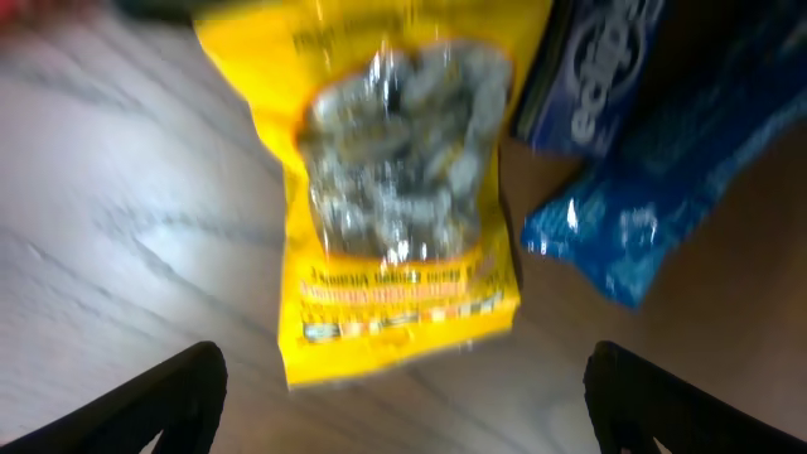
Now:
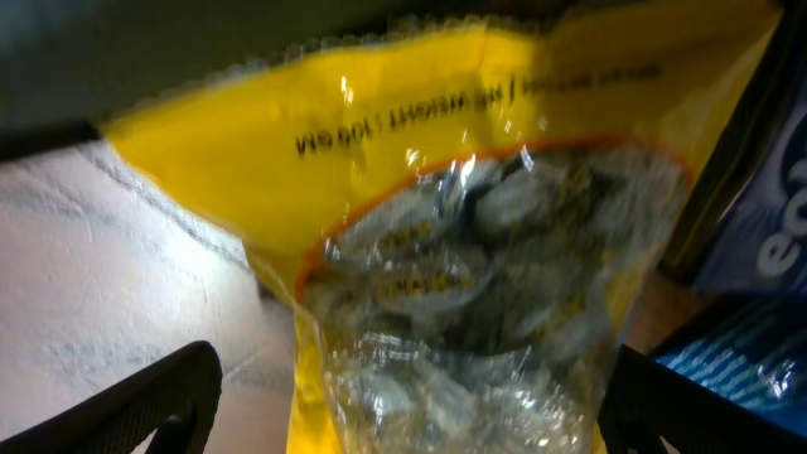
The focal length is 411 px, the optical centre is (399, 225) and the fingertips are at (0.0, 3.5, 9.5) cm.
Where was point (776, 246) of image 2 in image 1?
[580, 119]
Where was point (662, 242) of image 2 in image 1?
[507, 109]
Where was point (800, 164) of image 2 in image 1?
[584, 63]
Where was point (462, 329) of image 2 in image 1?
[395, 171]
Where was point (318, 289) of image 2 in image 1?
[303, 145]
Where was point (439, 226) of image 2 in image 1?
[375, 95]
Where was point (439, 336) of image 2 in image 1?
[381, 173]
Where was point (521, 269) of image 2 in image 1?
[428, 130]
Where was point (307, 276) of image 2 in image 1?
[297, 134]
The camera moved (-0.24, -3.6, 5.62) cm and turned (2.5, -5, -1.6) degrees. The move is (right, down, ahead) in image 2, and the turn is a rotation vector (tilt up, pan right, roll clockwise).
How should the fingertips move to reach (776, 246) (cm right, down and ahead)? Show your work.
In image 1: (580, 119)
Lens distortion: small
Without the rotation = (580, 119) rotated by (-2.5, 5, 1.6) degrees = (625, 139)
Parallax in x = 625 - 776 = -151 px
Pixels from centre = 625 - 399 = 226 px
Depth = (focal length × move right - pixels from centre × move ahead) / parallax = (411 × (-0.24) - 226 × 5.62) / (-151) = (-98.64 - 1270.12) / (-151) = -1368.76 / (-151) = 9.1 cm
Right of the camera = (x - centre x) × depth / focal length = (776 - 399) × 9.1 / 411 = 8.3 cm
Down from the camera = (y - centre y) × depth / focal length = (246 - 225) × 9.1 / 411 = 0.5 cm
Offset = (right, down, depth) - fingertips = (8.3, 0.5, 9.1) - (0.0, 3.5, 9.5) = (8.3, -3.0, -0.4) cm
Is that point where the fingertips would close? no
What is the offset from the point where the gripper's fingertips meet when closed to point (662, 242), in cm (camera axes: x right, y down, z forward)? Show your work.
In image 1: (507, 109)
Lens distortion: small
Without the rotation = (507, 109) rotated by (-2.5, 5, 1.6) degrees = (548, 129)
Parallax in x = 548 - 662 = -114 px
Pixels from centre = 548 - 399 = 149 px
Depth = (focal length × move right - pixels from centre × move ahead) / parallax = (411 × (-0.24) - 149 × 5.62) / (-114) = (-98.64 - 837.38) / (-114) = -936.02 / (-114) = 8.2 cm
Right of the camera = (x - centre x) × depth / focal length = (662 - 399) × 8.2 / 411 = 5.2 cm
Down from the camera = (y - centre y) × depth / focal length = (242 - 225) × 8.2 / 411 = 0.3 cm
Offset = (right, down, depth) - fingertips = (5.2, 0.3, 8.2) - (0.0, 3.5, 9.5) = (5.2, -3.2, -1.3) cm
Is that point where the fingertips would close? no
